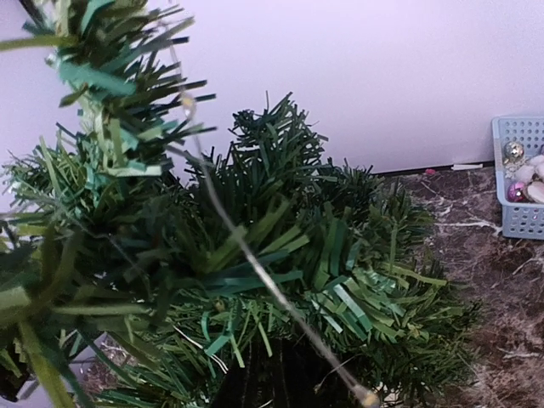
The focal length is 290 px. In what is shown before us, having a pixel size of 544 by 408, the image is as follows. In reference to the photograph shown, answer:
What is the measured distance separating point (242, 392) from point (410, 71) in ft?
1.651

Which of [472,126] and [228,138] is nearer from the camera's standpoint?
[472,126]

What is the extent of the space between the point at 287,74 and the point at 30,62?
2.282 feet

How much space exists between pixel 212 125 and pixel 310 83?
27.4cm

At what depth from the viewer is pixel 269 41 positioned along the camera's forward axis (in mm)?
467

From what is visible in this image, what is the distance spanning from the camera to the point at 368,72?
0.444m

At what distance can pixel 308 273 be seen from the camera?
0.305 feet

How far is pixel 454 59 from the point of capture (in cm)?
35.6

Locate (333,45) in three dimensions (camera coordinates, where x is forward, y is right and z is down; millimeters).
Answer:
(432, 117, -268)

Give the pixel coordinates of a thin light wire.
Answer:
[256,263]

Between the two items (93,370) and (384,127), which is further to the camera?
(93,370)

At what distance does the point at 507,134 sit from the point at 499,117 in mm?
36

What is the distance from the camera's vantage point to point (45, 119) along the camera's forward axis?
1.966 ft

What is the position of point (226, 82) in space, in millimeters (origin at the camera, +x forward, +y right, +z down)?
(570, -79, -256)

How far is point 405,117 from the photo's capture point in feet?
1.557

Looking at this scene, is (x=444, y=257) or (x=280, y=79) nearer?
(x=444, y=257)

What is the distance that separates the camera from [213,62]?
543 mm

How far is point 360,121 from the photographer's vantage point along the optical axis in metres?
0.521
